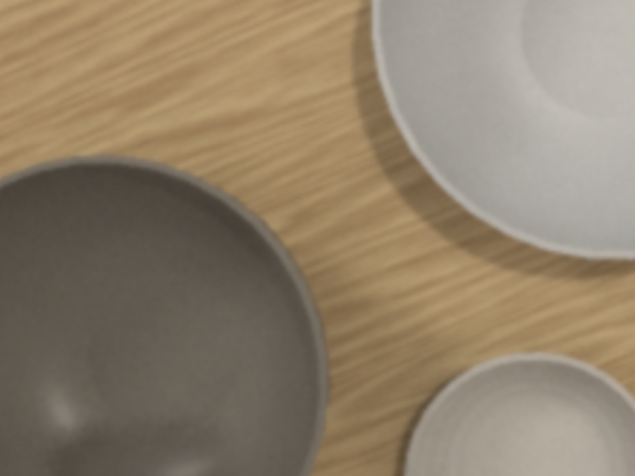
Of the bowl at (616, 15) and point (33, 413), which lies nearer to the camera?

The bowl at (616, 15)

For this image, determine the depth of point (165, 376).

About 46.2 cm

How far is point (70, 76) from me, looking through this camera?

About 46.6 cm

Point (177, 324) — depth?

About 45.9 cm

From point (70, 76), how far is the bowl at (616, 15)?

About 24.0 cm

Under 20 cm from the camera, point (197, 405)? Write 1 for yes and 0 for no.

0

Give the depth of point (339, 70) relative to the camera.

About 43.7 cm

